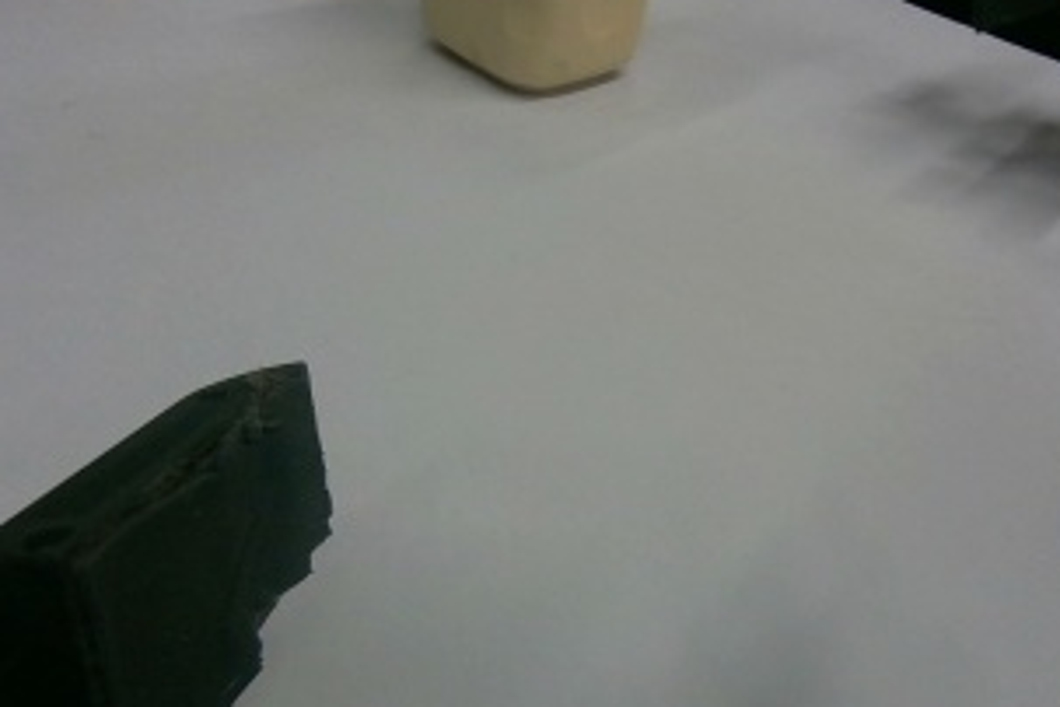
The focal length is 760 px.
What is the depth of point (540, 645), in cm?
15.4
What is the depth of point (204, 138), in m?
0.265
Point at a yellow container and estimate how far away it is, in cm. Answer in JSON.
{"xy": [533, 8], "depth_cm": 30.3}
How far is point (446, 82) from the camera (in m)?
0.330
